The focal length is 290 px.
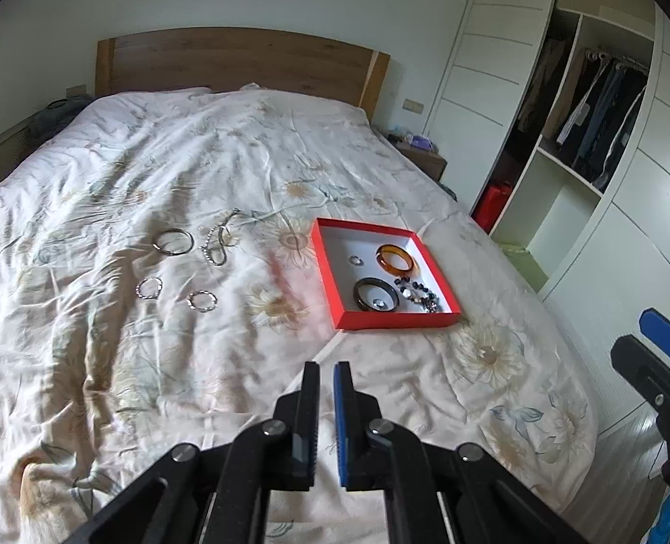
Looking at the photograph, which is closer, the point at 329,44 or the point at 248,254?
the point at 248,254

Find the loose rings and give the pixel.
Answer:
[173,242]

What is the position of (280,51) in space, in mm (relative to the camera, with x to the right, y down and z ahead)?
(-310, -1349, 1382)

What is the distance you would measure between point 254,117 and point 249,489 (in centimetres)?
128.5

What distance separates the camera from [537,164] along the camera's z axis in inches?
51.45

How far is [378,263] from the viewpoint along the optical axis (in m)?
0.518

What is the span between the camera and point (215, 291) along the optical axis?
1.274ft

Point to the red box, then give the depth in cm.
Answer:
[395,319], 39.6 cm

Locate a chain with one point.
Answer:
(218, 244)

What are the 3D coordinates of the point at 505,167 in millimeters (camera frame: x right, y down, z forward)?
(1071, -672, 1539)

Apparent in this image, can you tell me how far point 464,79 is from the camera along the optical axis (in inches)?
61.65

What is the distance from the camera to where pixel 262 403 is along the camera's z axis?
288mm

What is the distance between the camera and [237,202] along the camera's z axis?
56.8cm

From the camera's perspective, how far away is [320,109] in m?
1.329

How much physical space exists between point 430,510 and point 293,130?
4.082 feet

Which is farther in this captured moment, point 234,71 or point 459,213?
point 234,71

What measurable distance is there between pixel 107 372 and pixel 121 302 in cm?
10.5

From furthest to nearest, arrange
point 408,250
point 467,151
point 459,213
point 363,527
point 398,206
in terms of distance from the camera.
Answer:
point 467,151 → point 459,213 → point 398,206 → point 408,250 → point 363,527

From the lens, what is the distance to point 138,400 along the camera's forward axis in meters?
0.241

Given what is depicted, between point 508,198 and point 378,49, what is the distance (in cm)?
129.4

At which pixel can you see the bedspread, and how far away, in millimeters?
[187, 173], 586 millimeters
